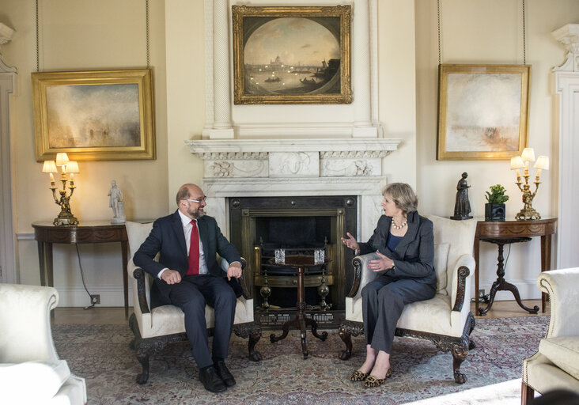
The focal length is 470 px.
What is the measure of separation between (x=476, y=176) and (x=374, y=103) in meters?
1.48

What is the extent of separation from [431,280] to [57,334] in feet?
10.5

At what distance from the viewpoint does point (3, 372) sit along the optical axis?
1.91m

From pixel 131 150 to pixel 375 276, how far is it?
2.90 meters

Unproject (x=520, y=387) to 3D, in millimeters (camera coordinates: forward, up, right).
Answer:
(2977, -1162, 1451)

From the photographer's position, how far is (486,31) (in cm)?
506

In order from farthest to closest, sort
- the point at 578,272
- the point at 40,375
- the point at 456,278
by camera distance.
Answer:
the point at 456,278
the point at 578,272
the point at 40,375

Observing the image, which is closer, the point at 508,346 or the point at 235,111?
the point at 508,346

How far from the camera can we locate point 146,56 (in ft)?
16.3

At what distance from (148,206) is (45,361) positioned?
121 inches

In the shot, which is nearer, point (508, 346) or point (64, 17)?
point (508, 346)

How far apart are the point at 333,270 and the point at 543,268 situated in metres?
2.07

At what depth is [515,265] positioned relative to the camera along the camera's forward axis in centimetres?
520

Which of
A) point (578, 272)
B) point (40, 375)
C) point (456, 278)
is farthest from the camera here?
point (456, 278)

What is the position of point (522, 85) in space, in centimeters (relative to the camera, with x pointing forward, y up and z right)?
(501, 124, 247)

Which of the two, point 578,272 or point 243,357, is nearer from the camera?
point 578,272

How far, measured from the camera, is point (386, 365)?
304 cm

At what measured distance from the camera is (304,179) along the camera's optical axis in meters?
4.48

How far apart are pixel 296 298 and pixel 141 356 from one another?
2.08m

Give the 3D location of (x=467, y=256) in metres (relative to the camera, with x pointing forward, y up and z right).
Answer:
(3.32, -0.38, 1.25)

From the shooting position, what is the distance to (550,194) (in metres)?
5.14

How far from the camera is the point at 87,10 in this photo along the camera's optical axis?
16.2ft

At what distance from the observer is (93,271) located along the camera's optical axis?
5.07 m
